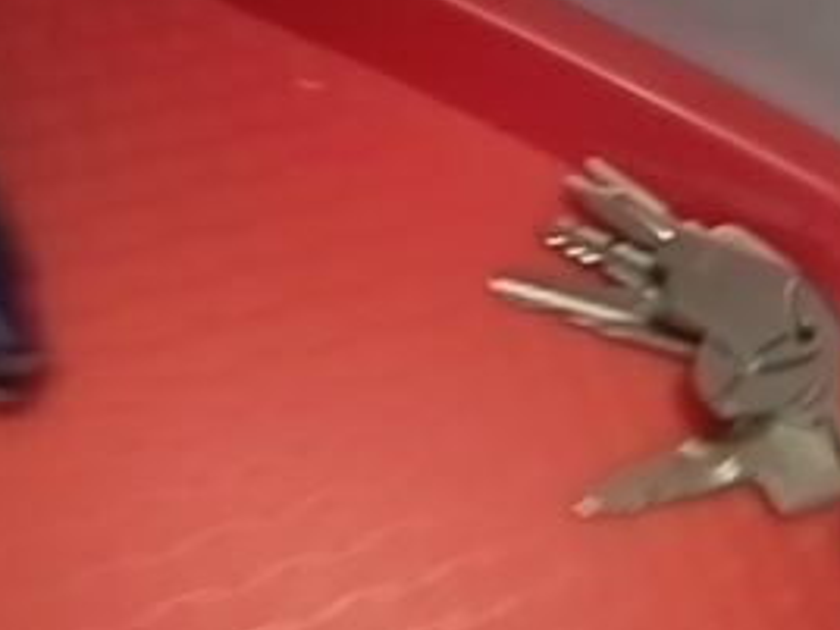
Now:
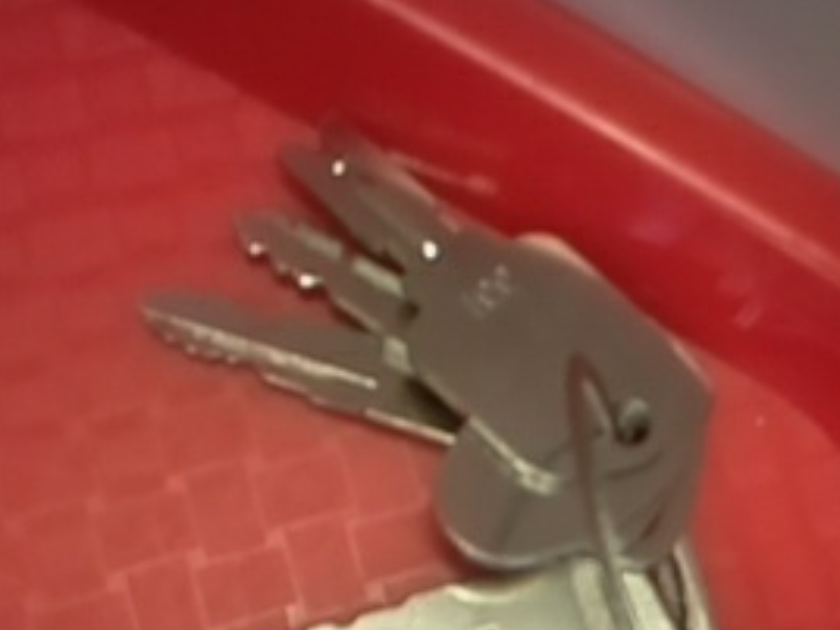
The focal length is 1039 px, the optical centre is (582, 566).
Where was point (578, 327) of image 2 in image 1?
[758, 278]
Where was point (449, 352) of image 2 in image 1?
[691, 295]
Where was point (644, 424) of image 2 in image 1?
[811, 330]
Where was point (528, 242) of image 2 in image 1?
[722, 231]
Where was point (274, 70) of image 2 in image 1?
[551, 132]
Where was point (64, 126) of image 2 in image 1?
[424, 171]
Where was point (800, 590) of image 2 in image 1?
out of view
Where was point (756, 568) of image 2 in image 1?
out of view
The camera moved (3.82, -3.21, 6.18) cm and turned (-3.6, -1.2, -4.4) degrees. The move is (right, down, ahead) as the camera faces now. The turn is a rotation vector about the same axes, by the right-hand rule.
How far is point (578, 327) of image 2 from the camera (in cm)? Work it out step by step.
In image 1: (758, 278)
Lens distortion: small
Without the rotation = (758, 278) rotated by (3.6, 1.2, 4.4) degrees = (809, 221)
Disparity in x = 809 - 578 = 231 px
Pixels from centre = 809 - 582 = 227 px
Depth = (focal length × move right - pixels from centre × move ahead) / disparity = (1039 × 3.82 - 227 × 6.18) / 231 = (3968.98 - 1402.86) / 231 = 2566.12 / 231 = 11.1 cm
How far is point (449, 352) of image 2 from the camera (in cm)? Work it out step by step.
In image 1: (691, 295)
Lens distortion: small
Without the rotation = (691, 295) rotated by (3.6, 1.2, 4.4) degrees = (739, 234)
Disparity in x = 739 - 449 = 290 px
Pixels from centre = 739 - 582 = 157 px
Depth = (focal length × move right - pixels from centre × move ahead) / disparity = (1039 × 3.82 - 157 × 6.18) / 290 = (3968.98 - 970.26) / 290 = 2998.72 / 290 = 10.3 cm
